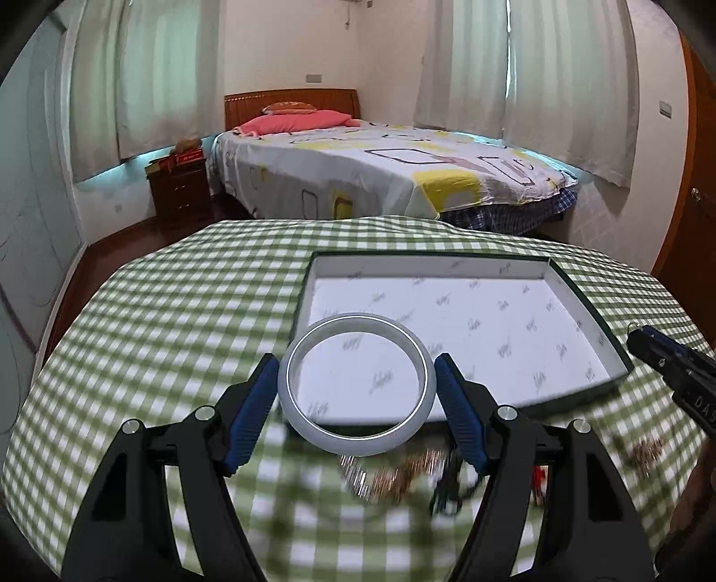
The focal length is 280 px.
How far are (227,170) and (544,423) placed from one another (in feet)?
6.42

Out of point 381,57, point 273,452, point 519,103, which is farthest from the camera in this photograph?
point 381,57

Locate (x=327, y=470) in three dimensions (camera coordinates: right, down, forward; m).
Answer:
(-0.020, 0.122, 0.156)

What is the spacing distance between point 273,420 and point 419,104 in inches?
91.48

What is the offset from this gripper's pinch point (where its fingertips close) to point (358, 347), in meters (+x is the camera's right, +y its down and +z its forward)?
(0.001, 0.018, 0.115)

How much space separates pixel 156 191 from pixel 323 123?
1325mm

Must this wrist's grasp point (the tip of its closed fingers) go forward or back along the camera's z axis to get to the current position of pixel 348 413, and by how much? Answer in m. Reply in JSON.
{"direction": "forward", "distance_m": 0.061}

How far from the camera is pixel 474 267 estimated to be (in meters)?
0.33

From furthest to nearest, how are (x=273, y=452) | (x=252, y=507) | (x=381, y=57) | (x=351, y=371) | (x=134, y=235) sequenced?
(x=381, y=57) > (x=134, y=235) > (x=351, y=371) > (x=273, y=452) > (x=252, y=507)

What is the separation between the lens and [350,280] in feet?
1.09

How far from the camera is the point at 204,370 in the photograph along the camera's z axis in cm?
21.8

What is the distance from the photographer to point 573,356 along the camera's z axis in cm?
22.3

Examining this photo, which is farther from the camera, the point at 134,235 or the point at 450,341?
the point at 134,235

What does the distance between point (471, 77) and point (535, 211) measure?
1181 millimetres

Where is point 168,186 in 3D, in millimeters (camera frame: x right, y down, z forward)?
(-1325, -718, 1503)

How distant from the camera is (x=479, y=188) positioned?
599 mm

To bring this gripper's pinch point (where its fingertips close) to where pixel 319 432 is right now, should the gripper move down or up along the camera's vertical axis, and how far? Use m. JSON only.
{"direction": "down", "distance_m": 0.023}

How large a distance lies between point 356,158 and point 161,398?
0.63 metres

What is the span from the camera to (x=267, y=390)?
9.7 centimetres

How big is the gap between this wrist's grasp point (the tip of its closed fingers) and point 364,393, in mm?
89

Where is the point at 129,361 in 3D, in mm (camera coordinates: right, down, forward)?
(-245, 77, 213)

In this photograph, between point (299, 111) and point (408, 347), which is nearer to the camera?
point (408, 347)

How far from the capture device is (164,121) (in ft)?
4.66

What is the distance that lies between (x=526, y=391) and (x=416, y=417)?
16.0 centimetres

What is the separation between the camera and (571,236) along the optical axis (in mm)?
1342

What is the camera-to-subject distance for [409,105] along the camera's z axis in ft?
6.44

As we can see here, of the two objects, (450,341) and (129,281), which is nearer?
(450,341)
